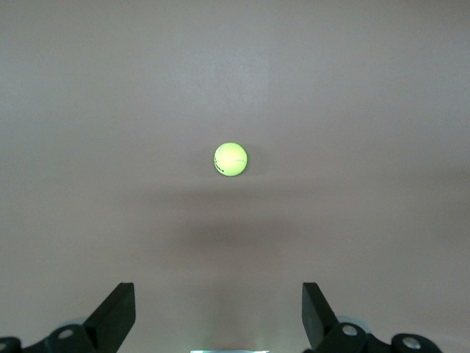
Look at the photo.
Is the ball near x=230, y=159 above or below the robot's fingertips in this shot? Above.
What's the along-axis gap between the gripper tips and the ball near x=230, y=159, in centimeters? Approx. 38.4cm.
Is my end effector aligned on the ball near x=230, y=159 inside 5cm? nope
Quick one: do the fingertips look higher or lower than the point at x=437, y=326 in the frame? Higher.
